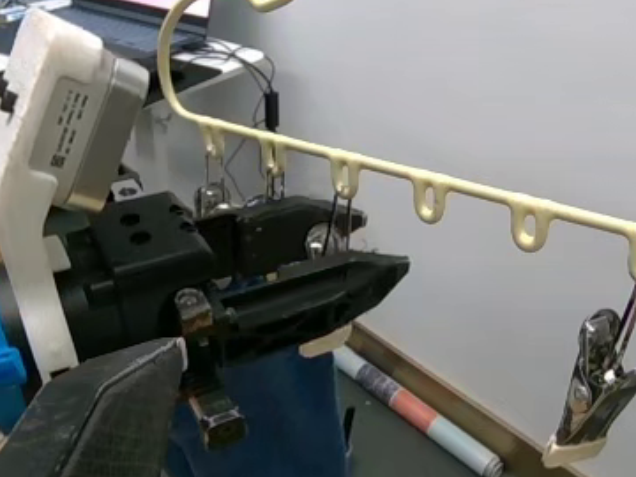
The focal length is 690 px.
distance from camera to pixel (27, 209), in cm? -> 17.1 cm
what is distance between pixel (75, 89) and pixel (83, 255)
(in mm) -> 48 mm
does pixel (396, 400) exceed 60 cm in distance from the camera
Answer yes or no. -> yes
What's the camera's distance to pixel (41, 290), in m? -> 0.178 m
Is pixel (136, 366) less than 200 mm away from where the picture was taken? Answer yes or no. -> yes
